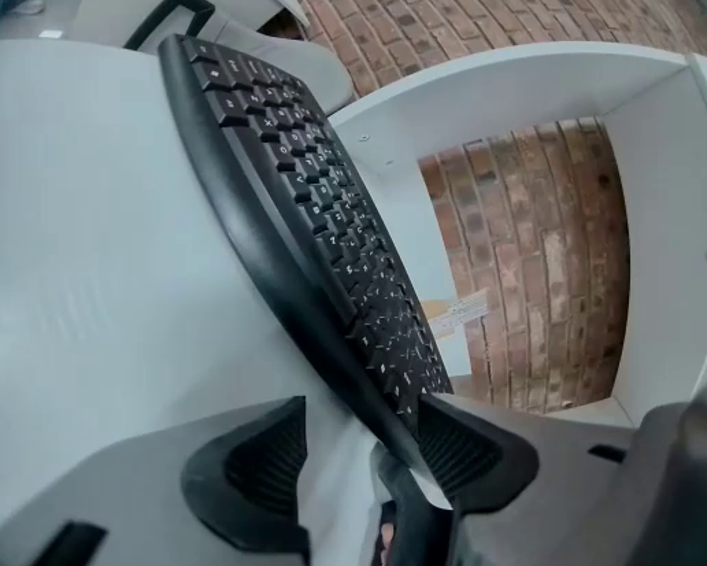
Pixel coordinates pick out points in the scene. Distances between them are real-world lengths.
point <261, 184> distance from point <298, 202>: 0.02 metres
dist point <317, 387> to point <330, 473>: 0.06 metres
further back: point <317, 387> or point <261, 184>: Point <317, 387>
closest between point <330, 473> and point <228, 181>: Point <228, 181>
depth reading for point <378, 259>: 0.16 metres
